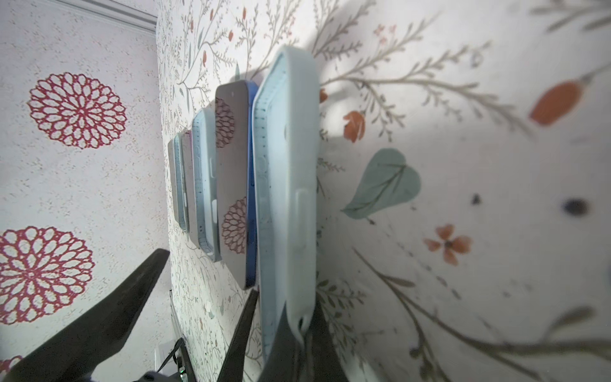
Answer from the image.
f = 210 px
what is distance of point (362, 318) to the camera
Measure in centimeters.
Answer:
8.8 cm
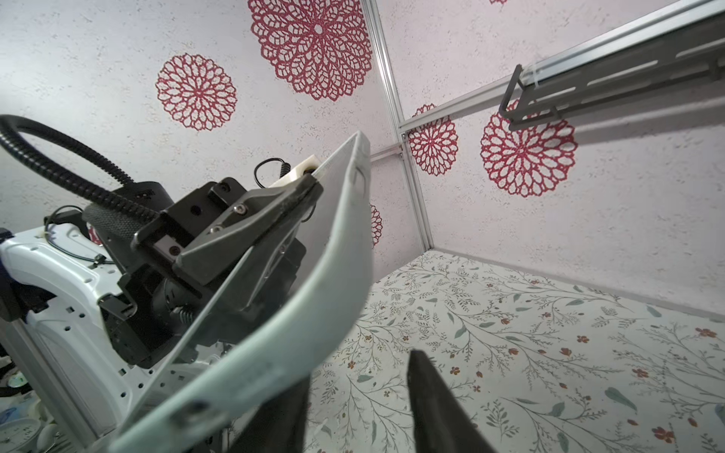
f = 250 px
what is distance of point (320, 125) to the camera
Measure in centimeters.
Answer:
76.8 cm
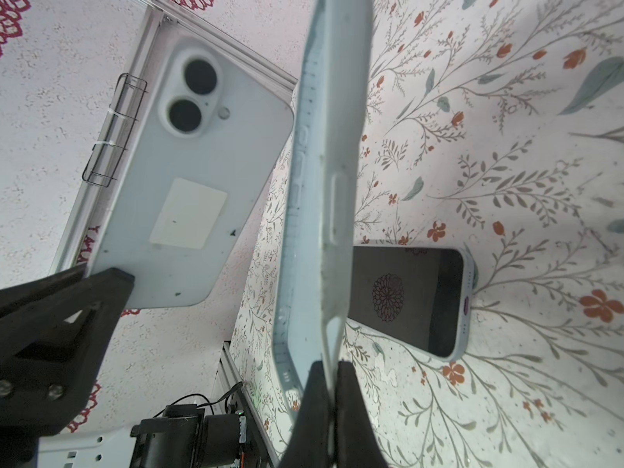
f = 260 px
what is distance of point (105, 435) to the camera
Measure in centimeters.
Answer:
35.1 cm
